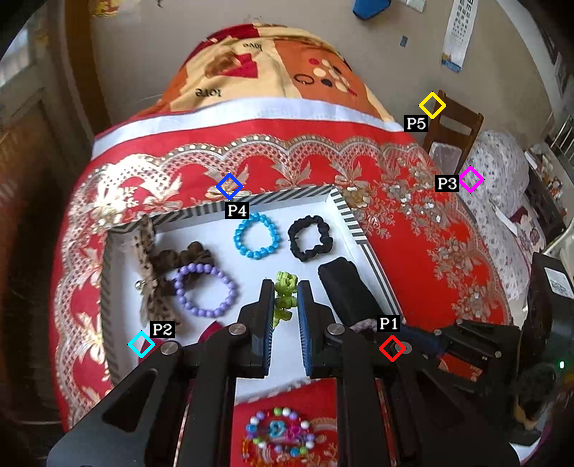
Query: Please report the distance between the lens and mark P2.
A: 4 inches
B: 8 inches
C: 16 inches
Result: B: 8 inches
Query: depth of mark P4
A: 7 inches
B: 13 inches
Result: B: 13 inches
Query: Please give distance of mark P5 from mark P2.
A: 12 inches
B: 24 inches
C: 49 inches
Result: C: 49 inches
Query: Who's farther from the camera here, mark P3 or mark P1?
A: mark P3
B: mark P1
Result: A: mark P3
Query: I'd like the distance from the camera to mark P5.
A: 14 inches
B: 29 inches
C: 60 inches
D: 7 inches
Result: B: 29 inches
